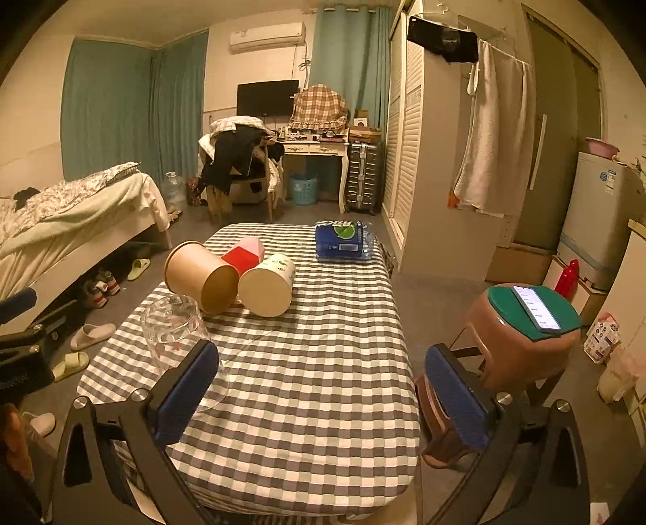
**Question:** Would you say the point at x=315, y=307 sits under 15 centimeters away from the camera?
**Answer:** no

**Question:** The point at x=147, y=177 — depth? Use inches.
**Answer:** Along the camera's viewing axis, the point at x=147, y=177 is 50.3 inches out.

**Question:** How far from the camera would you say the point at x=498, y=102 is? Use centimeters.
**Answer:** The depth of the point at x=498, y=102 is 82.1 centimeters.

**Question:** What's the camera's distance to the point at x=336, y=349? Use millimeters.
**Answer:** From the viewpoint of this photo, the point at x=336, y=349 is 274 millimeters away.

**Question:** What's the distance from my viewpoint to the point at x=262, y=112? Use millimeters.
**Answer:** Relative to the camera, the point at x=262, y=112 sits at a depth of 2340 millimeters.

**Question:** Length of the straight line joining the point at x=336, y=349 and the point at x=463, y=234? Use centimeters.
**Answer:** The vector from the point at x=336, y=349 to the point at x=463, y=234 has a length of 130.4 centimeters.

